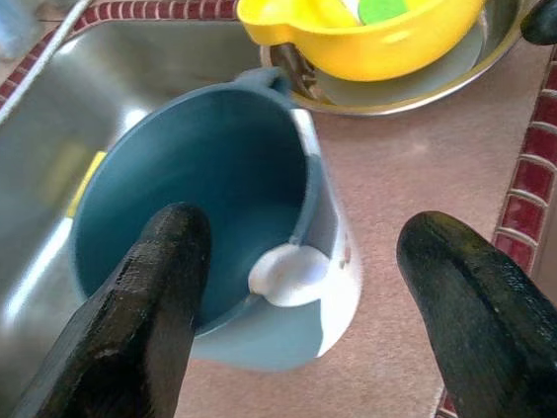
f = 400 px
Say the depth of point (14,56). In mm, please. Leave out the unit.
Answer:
438
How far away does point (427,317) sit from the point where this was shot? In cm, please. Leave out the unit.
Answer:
9.2
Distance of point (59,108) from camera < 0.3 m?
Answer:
no
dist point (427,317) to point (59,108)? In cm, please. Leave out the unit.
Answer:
48.4
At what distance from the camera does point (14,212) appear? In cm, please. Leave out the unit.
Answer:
44.4
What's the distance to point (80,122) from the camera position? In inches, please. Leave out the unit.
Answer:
18.8
